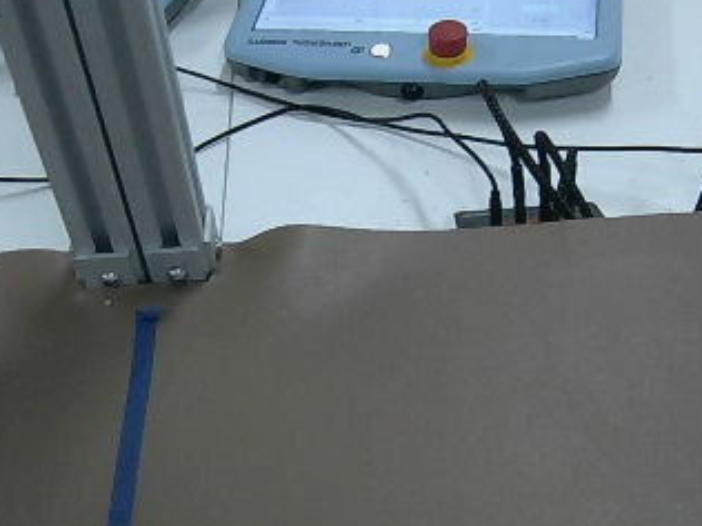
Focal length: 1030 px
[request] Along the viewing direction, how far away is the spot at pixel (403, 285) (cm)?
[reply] Its depth is about 51.9cm.
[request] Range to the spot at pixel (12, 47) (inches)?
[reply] About 17.8in.
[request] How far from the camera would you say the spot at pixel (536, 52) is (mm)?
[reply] 770mm or so.
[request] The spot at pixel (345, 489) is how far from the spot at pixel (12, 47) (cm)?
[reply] It comes to 23.8cm.
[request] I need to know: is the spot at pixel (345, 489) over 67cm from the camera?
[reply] No
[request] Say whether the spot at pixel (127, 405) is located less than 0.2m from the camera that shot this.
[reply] No
